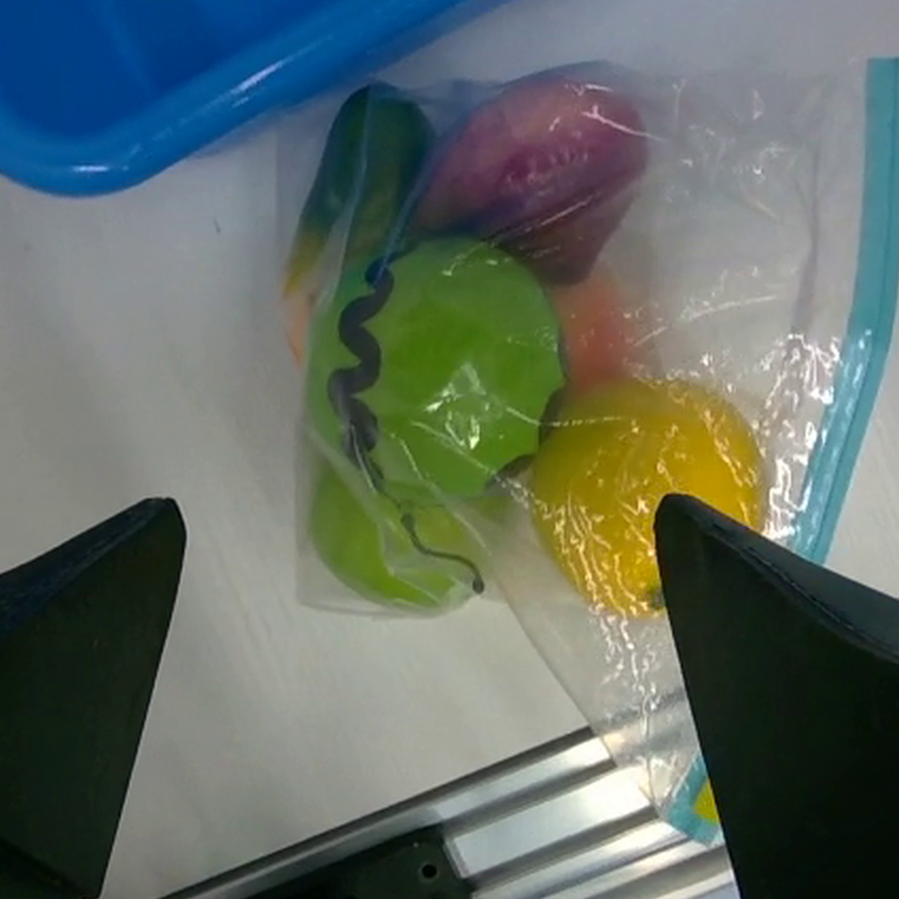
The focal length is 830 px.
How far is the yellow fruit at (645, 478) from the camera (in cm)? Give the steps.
True span ≈ 7.3 cm
Edges: (552, 556), (732, 407)
Span in the image = √((732 - 552)² + (556 - 407)²) = 234 px
Distance = focal length × true span / span in the image = 830 × 7.3 / 234 = 25.9 cm
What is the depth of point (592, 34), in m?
0.350
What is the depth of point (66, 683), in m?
0.101
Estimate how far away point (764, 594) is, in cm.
10.4
